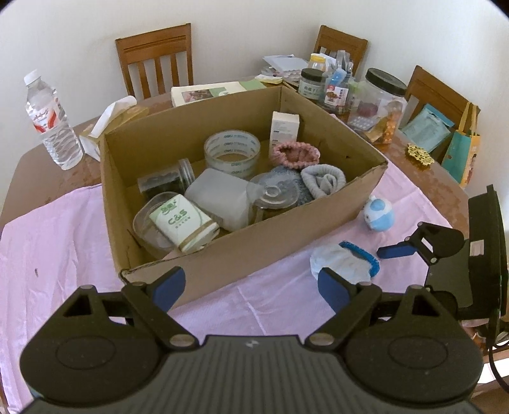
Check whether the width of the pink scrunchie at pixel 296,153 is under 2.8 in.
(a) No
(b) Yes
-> b
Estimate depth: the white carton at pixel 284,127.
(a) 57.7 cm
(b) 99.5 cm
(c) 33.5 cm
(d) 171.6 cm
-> c
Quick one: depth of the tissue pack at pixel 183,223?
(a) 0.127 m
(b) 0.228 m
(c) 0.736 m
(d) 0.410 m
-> b
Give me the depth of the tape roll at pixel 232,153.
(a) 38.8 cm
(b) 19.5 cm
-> a
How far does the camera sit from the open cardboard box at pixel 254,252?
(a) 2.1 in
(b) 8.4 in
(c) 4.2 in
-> b
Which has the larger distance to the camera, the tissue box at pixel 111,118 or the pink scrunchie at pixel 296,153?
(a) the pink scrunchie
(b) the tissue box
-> b
